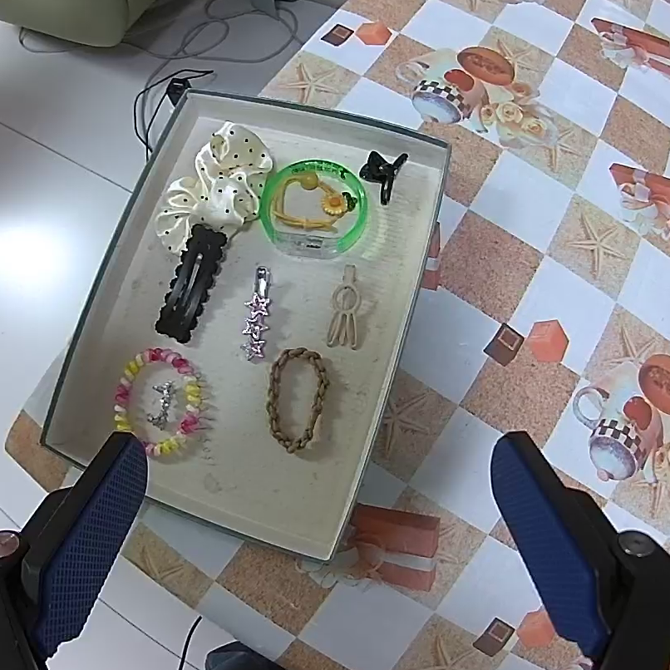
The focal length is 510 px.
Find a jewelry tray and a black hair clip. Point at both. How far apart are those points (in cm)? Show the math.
Jewelry tray: at (231, 478), depth ~ 32.0 cm
Black hair clip: at (194, 275), depth ~ 34.7 cm
Offset across the image ~ 13.7 cm
Depth offset = 34.7 - 32.0 = 2.7 cm
Total distance = sqrt(offset across the image**2 + depth offset**2) = sqrt(13.7**2 + 2.7**2) = 14.0 cm
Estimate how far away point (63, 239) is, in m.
1.028
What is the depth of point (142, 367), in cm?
34.1
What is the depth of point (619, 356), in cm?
32.2
